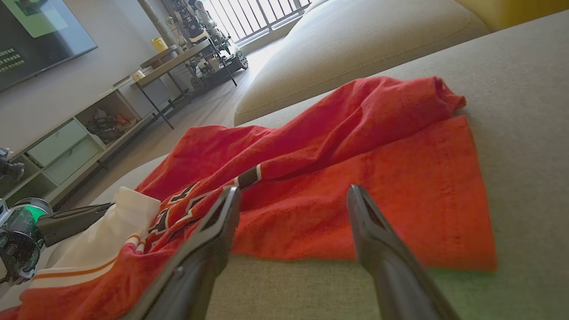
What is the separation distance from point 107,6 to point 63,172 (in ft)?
6.508

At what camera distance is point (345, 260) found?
0.137m

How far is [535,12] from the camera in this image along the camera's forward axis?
383mm

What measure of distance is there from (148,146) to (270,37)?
2.283m

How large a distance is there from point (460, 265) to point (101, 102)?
2936 millimetres

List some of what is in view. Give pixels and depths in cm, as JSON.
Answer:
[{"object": "garment", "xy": [349, 171], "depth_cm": 15.9}, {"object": "TV", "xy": [4, 26], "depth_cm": 193.9}]

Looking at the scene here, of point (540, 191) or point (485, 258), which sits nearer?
point (485, 258)

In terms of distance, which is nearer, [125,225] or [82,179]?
[125,225]

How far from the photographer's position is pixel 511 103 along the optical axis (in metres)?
0.168

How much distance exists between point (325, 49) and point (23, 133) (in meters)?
2.424

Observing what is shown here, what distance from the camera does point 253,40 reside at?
3.708m

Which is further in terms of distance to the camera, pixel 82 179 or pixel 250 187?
pixel 82 179

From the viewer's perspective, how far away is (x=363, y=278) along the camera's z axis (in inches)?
4.97

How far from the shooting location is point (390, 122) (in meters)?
0.146

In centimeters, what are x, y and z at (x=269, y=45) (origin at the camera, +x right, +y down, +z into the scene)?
(-19.2, -149.6, 353.5)

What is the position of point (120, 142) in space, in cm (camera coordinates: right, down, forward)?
(-138.9, -14.4, 226.3)

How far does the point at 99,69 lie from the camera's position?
2.583 m

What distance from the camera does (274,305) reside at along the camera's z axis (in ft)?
0.453
